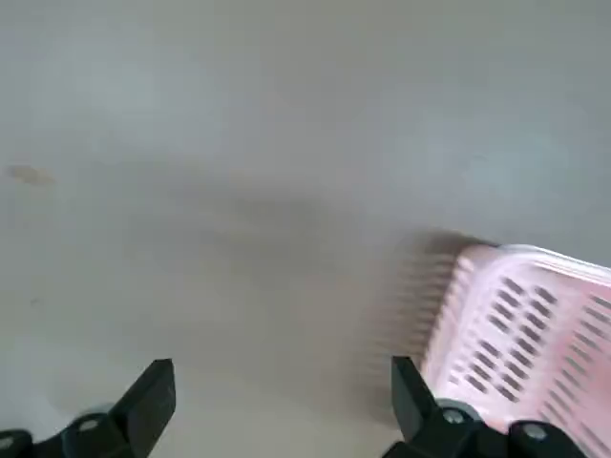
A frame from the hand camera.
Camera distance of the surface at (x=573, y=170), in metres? The surface at (x=573, y=170) sits 0.450m from the camera.
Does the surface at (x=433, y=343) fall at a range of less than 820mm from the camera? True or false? True.
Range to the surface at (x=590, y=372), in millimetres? The z-distance from the camera to the surface at (x=590, y=372) is 416mm.
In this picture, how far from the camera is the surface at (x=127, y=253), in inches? The depth of the surface at (x=127, y=253) is 22.1in.
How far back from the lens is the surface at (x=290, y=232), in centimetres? From the lens, the surface at (x=290, y=232) is about 51.7cm away.
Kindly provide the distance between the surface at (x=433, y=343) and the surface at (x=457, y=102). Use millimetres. Between the surface at (x=433, y=343) and the surface at (x=457, y=102), the distance is 316mm.
